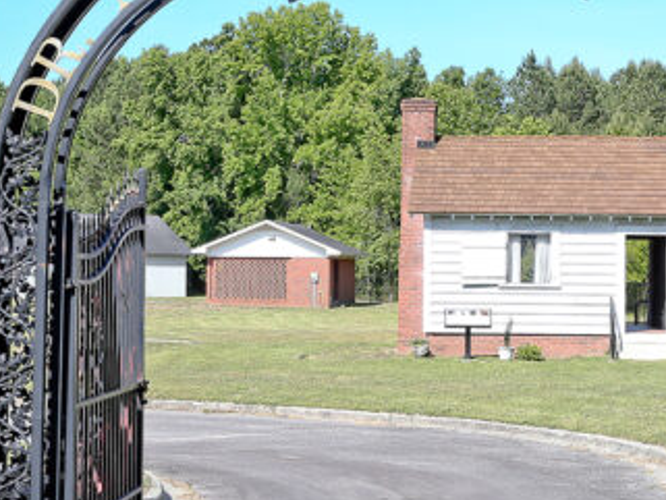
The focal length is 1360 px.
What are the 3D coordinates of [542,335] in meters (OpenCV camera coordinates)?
(4.65, 1.90, 29.95)

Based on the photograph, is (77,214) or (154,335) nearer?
(77,214)

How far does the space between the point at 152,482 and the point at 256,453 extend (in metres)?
3.00

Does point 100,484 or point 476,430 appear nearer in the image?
point 100,484

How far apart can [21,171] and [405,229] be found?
72.8 ft

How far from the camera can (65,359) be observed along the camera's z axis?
332 inches

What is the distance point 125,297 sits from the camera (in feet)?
32.5

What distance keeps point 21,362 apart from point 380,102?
214 ft

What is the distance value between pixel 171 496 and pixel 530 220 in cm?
1809

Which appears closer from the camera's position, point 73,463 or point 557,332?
point 73,463

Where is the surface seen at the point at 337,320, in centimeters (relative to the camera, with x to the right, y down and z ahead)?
(17, 250, 4850)

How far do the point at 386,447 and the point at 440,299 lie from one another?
13536 mm

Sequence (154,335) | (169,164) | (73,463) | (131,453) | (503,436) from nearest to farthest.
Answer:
(73,463) < (131,453) < (503,436) < (154,335) < (169,164)

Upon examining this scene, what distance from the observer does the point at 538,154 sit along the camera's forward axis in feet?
104

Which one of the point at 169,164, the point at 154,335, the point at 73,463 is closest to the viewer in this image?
the point at 73,463

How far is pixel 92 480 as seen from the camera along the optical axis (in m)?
9.18

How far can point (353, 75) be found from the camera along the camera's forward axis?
7187 centimetres

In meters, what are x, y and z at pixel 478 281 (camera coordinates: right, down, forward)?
(3.23, 0.69, 30.08)

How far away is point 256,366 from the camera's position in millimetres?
28467

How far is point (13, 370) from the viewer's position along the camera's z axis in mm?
8417

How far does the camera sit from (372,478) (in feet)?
47.2

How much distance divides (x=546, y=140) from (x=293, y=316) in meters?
20.1

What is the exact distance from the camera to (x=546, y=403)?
20.9 meters
